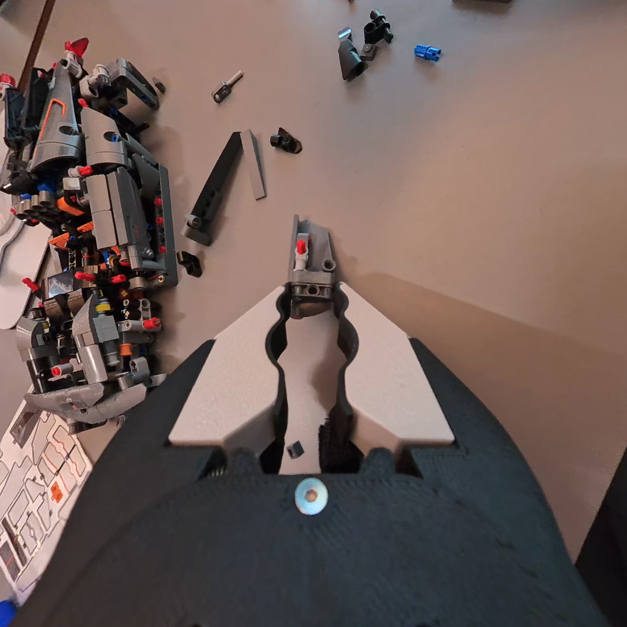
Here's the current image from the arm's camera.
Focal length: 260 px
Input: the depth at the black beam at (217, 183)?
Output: 19.0 centimetres.
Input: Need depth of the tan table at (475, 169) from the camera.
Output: Approximately 14.6 centimetres.
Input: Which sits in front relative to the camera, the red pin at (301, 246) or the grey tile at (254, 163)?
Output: the red pin
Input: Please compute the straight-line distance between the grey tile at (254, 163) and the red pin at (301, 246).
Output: Close to 8.4 centimetres.
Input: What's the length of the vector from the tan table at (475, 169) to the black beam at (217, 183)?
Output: Just about 16.6 centimetres.
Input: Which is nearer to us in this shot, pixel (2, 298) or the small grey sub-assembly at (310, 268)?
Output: The small grey sub-assembly at (310, 268), it seems.
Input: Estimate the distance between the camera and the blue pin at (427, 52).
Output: Roughly 15.4 centimetres.
